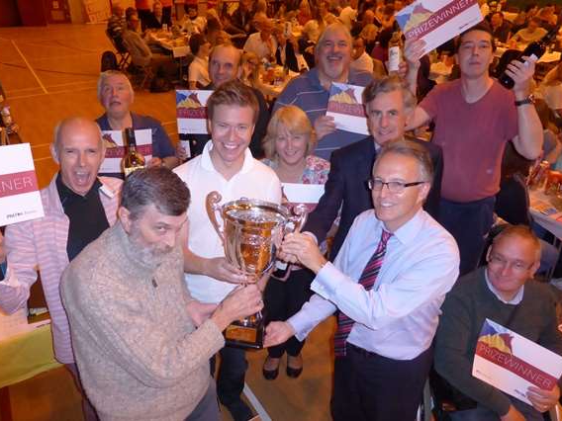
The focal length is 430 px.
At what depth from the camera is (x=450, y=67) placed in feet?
27.9

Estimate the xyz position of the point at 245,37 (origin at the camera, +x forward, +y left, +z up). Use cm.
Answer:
(1207, 98, 484)

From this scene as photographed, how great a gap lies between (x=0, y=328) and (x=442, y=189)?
315 centimetres

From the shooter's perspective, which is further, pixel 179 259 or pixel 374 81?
pixel 374 81

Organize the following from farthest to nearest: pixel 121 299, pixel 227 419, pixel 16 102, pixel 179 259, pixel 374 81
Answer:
pixel 16 102
pixel 227 419
pixel 374 81
pixel 179 259
pixel 121 299

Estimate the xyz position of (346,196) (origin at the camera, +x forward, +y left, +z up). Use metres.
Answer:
(2.63, -0.40, 0.09)

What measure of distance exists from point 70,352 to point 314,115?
2528 mm

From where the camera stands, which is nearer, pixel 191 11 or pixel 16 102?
pixel 16 102

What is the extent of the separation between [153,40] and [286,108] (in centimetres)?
970

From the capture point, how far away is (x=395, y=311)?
6.02ft

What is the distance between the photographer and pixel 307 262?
1.83m

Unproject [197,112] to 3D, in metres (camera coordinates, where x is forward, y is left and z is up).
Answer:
(3.75, 0.73, 0.85)

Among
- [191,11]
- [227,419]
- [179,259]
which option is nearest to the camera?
[179,259]

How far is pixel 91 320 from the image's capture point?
1.51 m

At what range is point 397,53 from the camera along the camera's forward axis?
3.36 metres

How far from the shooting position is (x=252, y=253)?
1884 mm

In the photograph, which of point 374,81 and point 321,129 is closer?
point 374,81

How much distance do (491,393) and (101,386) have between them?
195cm

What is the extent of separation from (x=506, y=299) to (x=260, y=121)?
238 centimetres

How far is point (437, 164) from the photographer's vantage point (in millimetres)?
2748

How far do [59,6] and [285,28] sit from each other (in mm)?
15766

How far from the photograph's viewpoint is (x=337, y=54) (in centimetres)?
361

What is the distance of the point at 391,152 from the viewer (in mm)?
1921
